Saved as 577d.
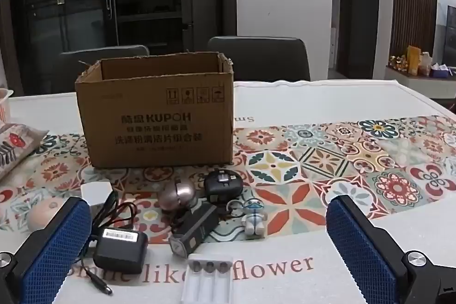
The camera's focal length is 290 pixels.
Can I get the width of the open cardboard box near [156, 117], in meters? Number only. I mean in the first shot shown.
0.223
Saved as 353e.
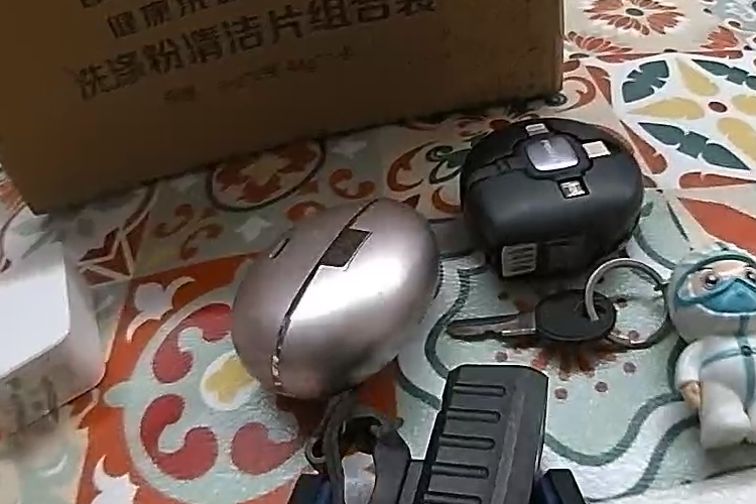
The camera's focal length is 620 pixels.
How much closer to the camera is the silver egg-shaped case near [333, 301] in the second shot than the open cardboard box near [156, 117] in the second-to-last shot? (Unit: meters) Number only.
0.261
